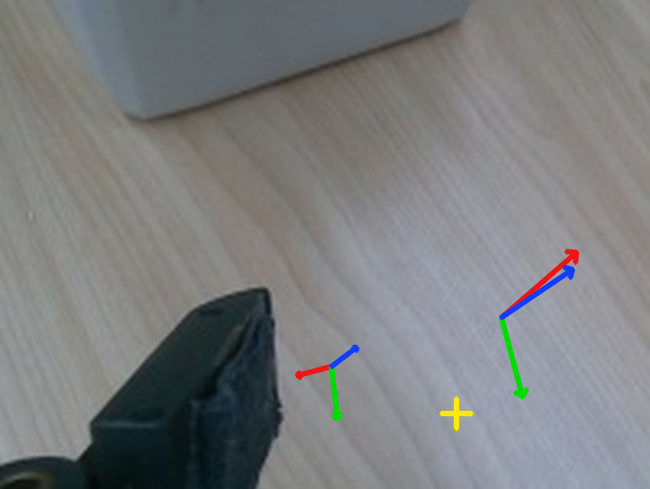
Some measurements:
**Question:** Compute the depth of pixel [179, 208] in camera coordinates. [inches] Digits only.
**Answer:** 10.4

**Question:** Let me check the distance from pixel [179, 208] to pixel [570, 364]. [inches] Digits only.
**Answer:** 6.1

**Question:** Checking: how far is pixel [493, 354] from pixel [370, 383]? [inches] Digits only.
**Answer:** 1.9

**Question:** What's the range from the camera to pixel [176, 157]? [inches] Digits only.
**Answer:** 10.7

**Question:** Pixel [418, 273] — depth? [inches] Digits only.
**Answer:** 10.3

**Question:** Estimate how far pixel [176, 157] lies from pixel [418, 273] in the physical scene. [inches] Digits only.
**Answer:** 3.9

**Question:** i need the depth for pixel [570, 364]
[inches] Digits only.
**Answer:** 10.0

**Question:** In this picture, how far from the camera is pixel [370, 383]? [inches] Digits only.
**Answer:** 9.6

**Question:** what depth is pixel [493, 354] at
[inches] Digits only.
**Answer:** 9.9

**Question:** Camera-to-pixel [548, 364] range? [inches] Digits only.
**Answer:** 10.0

